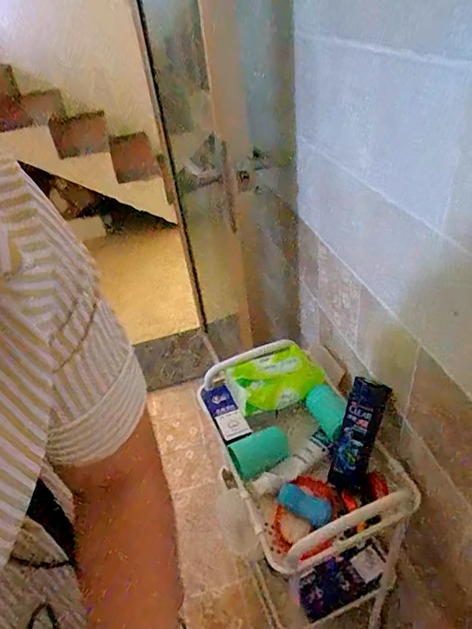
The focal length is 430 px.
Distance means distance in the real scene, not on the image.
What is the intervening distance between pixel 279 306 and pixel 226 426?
13.58 inches

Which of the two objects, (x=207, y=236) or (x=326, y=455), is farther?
(x=207, y=236)

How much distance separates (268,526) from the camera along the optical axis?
25.63 inches

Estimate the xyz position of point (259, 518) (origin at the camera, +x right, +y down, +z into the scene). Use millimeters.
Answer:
(36, 313, 660)

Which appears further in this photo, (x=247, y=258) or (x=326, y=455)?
(x=247, y=258)

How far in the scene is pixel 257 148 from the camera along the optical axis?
79.0 cm

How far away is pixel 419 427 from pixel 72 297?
549 mm

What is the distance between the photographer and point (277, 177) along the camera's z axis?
80.4cm

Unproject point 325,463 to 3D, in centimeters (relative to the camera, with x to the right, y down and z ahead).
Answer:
(14.9, 24.7, 71.4)

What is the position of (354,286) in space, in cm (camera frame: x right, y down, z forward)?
(19.7, -4.6, 71.6)

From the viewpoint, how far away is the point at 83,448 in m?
0.301

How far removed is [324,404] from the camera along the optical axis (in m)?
0.760

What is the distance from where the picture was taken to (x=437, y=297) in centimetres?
47.1

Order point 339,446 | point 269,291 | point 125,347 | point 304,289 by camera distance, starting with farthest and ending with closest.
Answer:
point 269,291, point 304,289, point 339,446, point 125,347

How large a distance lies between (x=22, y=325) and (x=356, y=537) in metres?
0.585

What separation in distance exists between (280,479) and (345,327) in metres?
0.295

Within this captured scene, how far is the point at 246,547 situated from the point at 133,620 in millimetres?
348

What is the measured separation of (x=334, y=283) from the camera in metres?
0.794

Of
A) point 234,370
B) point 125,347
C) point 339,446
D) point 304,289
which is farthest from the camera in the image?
point 304,289

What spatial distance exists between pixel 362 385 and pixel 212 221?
21.33 inches

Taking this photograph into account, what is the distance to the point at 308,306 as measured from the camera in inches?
36.49

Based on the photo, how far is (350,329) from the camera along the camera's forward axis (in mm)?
783

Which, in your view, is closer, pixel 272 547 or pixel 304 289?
pixel 272 547
